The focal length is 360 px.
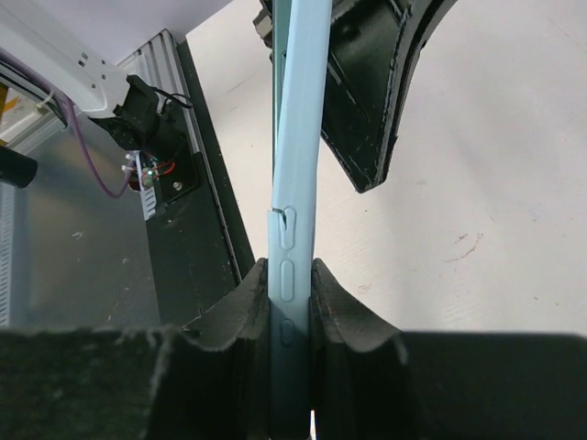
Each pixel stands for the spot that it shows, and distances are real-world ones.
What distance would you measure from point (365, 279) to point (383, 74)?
0.263 m

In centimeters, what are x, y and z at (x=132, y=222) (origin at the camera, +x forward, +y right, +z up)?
(58.5, -26.7, 0.0)

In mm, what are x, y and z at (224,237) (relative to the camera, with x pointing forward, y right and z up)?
(501, -99, -21)

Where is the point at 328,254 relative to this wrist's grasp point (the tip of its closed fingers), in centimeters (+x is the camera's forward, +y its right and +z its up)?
(27.7, 4.2, -2.0)

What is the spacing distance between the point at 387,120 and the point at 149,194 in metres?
0.498

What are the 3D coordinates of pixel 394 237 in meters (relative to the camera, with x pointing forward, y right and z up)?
(0.400, 0.112, -0.017)

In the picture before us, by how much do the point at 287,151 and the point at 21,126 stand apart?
136.7 centimetres

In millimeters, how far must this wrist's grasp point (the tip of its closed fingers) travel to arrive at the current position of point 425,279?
266

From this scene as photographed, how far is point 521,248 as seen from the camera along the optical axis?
345mm

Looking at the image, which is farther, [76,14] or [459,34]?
[76,14]

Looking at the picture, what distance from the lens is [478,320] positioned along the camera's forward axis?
0.340 metres

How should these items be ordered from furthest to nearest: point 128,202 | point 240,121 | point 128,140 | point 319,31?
1. point 128,202
2. point 240,121
3. point 128,140
4. point 319,31

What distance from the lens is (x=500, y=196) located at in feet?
1.213

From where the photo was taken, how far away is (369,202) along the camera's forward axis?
16.81 inches

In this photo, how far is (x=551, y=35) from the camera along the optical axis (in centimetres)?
40.4

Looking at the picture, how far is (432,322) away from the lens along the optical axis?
0.356 metres

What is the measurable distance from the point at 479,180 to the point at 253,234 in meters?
0.279

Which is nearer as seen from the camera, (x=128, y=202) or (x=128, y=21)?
(x=128, y=202)

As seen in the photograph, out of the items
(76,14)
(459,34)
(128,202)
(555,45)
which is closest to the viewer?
(555,45)

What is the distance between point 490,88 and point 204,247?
0.415 metres

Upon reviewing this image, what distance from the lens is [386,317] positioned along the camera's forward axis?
0.376 metres

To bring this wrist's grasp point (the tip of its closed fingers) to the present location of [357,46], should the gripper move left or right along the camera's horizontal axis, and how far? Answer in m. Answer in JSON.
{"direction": "right", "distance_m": 0.033}

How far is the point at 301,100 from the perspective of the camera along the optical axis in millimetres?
101

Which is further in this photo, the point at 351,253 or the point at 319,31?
the point at 351,253

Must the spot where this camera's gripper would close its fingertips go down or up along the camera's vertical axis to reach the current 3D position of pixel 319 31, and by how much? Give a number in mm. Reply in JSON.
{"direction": "up", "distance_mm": 74}

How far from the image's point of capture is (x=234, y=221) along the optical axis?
0.505 m

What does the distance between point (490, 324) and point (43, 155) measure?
887 mm
